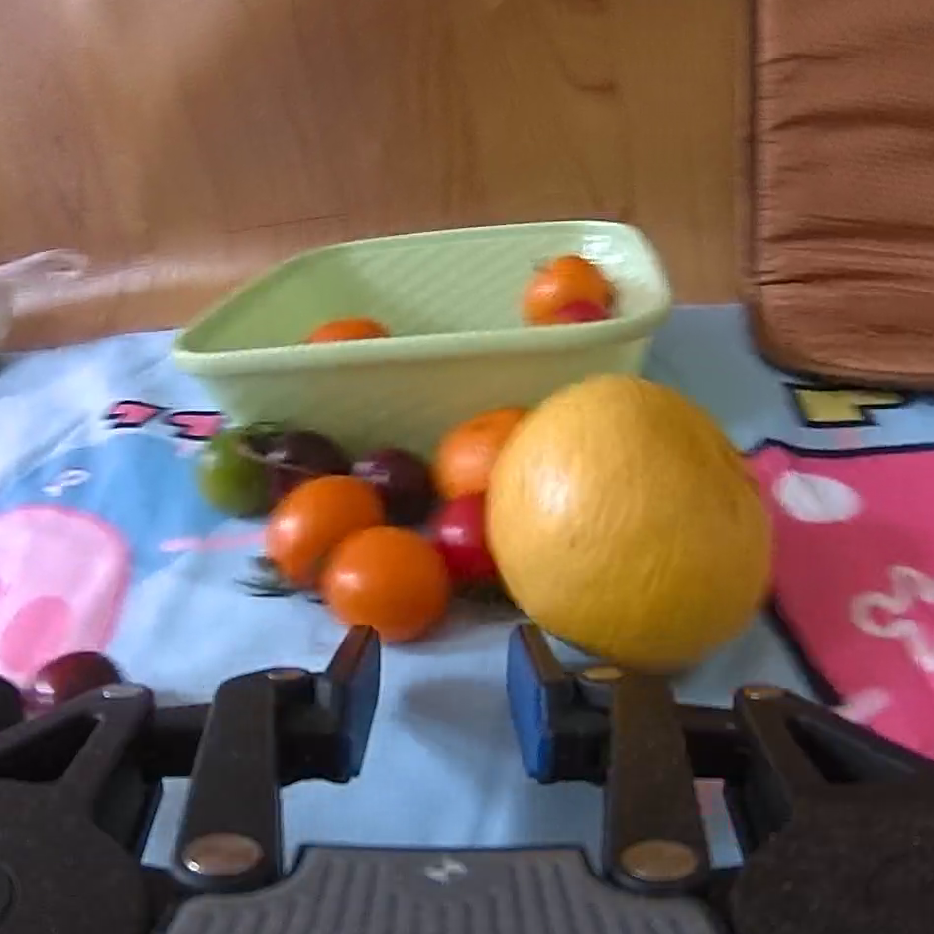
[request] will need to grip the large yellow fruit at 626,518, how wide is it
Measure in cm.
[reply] 5.6 cm wide.
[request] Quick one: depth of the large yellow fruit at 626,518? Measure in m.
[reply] 0.135 m or so.
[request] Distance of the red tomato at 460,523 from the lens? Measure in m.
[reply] It's 0.192 m away.
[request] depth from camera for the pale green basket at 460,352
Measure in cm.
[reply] 21.3 cm.
